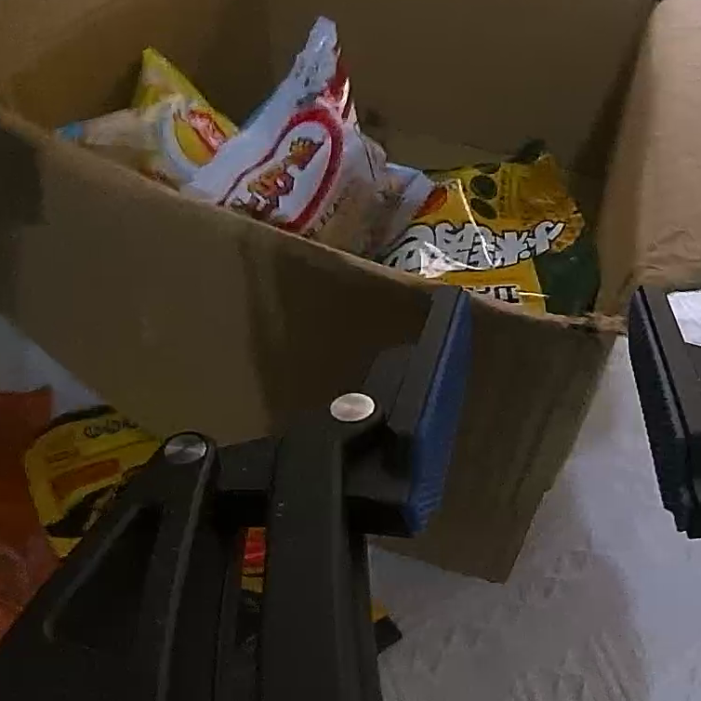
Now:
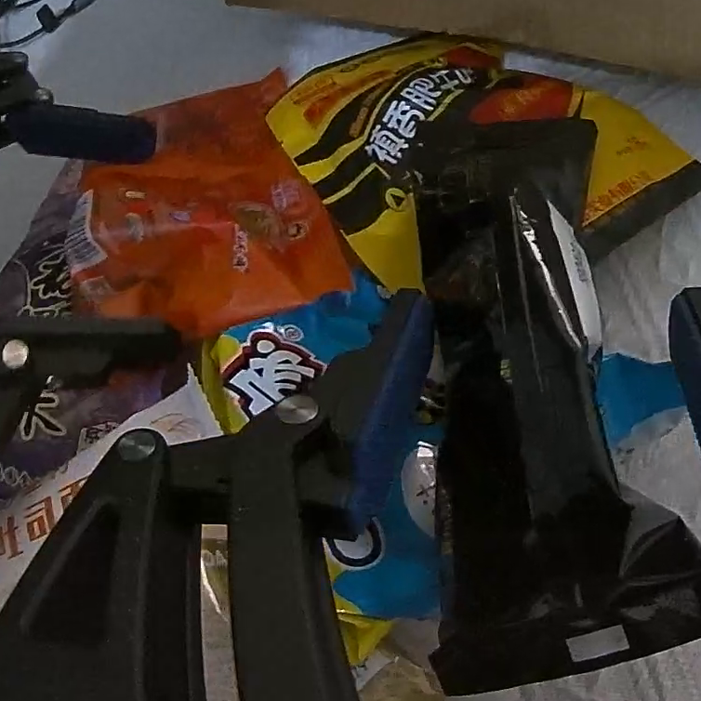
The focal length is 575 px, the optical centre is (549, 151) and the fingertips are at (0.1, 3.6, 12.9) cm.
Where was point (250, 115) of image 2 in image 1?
[16, 436]
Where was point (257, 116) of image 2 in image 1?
[21, 445]
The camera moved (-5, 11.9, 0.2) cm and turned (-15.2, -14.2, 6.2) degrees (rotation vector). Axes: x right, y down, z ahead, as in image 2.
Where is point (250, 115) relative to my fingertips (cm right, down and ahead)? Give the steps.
Match in image 1: (16, 436)
Lens distortion: too large to triangulate
Depth by eye: about 22.6 cm
Right of the camera: about -13.1 cm
Down from the camera: about -1.5 cm
Offset = (right, down, depth) - fingertips = (-13.1, -1.5, 22.6) - (0.1, 3.6, 12.9) = (-13.2, -5.1, 9.7) cm
Between the fingers? no
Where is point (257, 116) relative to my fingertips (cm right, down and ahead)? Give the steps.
Match in image 1: (21, 445)
Lens distortion: too large to triangulate
Depth by eye: about 22.3 cm
Right of the camera: about -12.5 cm
Down from the camera: about -1.5 cm
Offset = (right, down, depth) - fingertips = (-12.5, -1.5, 22.3) - (0.1, 3.6, 12.9) = (-12.6, -5.1, 9.4) cm
Between the fingers? no
